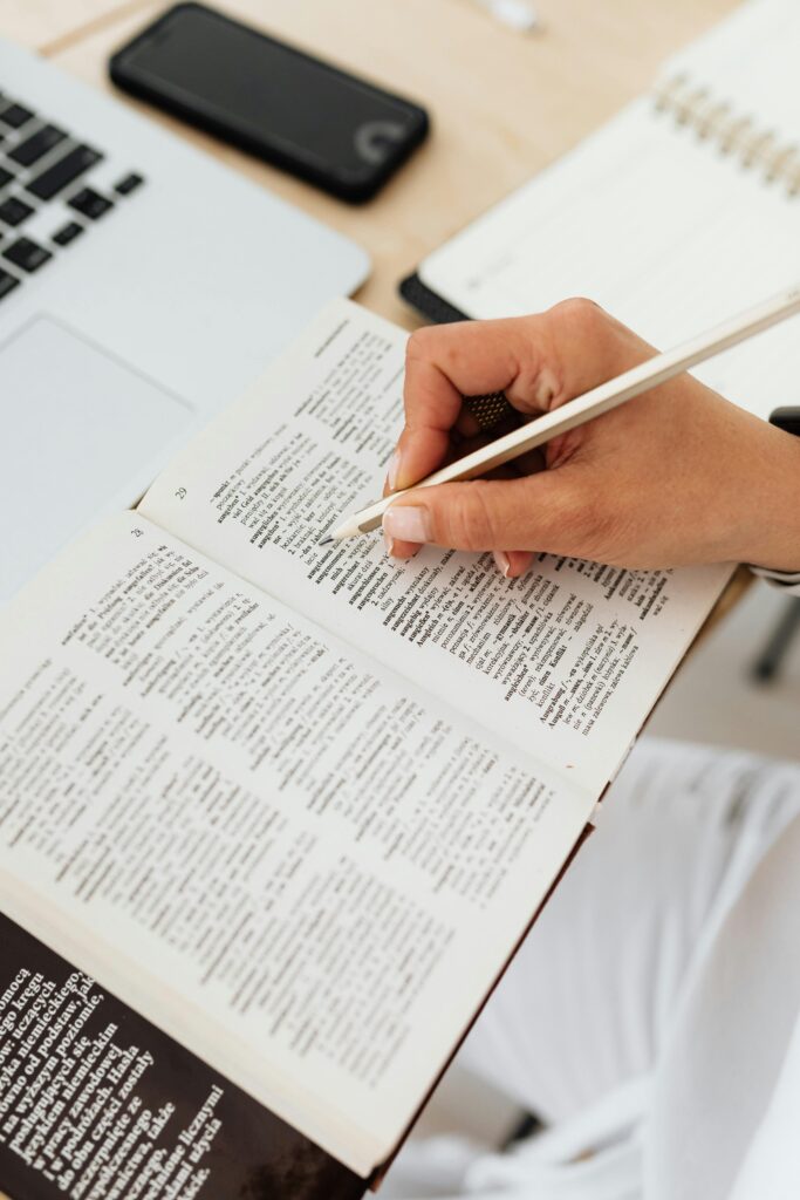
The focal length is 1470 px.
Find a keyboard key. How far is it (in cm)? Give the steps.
Position in the image: (62, 171)
Edge pixels: (32, 195), (96, 150)
Span in the image = sqrt((96 - 32)^2 + (195 - 150)^2) = 78 px
Actual span ≈ 3.3 cm
Distance = focal length * actual span / span in the image = 1470 * 3.3 / 78 = 62.2 cm
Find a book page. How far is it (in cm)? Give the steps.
Position in the image: (430, 604)
Edge pixels: (218, 421), (645, 714)
Span in the image = sqrt((645 - 218)^2 + (714 - 421)^2) = 518 px
Actual span ≈ 19.1 cm
Distance = focal length * actual span / span in the image = 1470 * 19.1 / 518 = 54.2 cm
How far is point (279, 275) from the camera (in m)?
0.616
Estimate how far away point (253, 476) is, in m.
0.557
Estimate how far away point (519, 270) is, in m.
0.630
